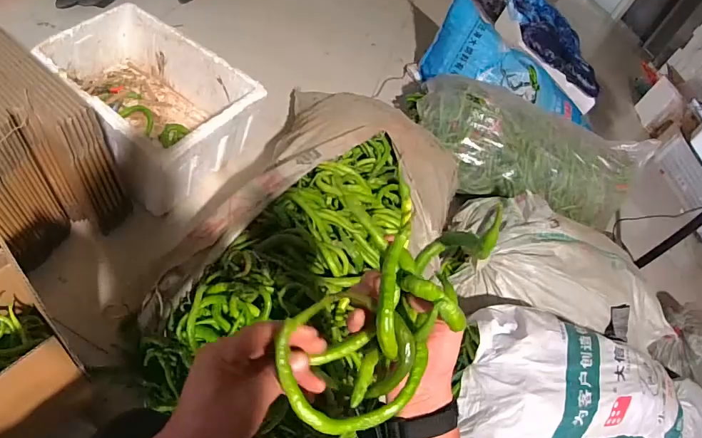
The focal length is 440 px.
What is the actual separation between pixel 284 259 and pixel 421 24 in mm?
1689

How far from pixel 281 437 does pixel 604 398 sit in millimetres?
705

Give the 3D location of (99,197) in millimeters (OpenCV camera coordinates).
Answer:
(-476, -46, 741)

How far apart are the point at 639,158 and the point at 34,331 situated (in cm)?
174.4

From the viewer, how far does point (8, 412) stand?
36.5 centimetres

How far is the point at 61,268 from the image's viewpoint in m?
0.787

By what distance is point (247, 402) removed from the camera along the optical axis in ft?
0.946

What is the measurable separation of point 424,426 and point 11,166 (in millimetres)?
687

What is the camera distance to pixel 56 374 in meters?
0.408

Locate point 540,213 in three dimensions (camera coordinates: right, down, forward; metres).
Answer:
(0.527, -0.021, 1.128)

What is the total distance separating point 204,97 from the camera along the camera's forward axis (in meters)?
1.109

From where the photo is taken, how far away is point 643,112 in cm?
282.0

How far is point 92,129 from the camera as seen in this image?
0.597 metres

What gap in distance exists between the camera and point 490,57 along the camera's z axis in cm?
155.7

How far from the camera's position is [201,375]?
11.45 inches

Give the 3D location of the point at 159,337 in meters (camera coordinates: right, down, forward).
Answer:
(-0.356, 0.226, 0.752)

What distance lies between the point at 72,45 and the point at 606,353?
4.955 feet
